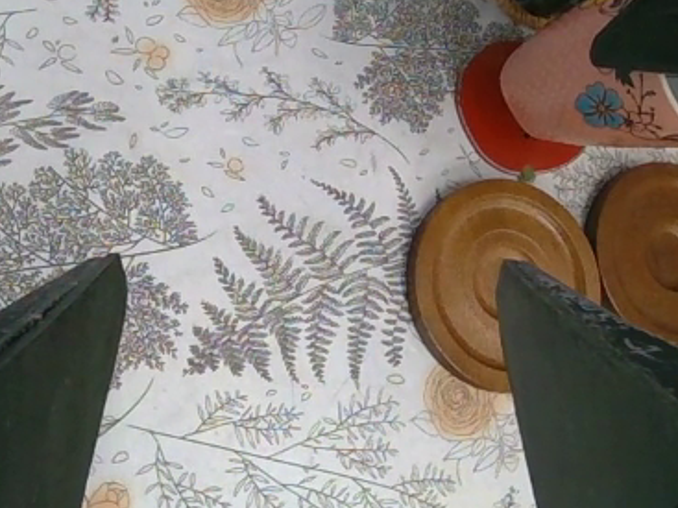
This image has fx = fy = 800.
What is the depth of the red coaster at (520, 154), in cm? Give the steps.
True span ≈ 7.2 cm
Edge pixels: (475, 57), (541, 171)
Span in pixels = √((541 − 475)² + (171 − 57)²) = 132 px
Depth = focal length × true span / span in pixels = 800 × 7.2 / 132 = 43.6 cm
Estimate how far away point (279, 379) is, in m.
0.368
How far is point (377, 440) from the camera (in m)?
0.376
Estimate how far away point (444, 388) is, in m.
0.393
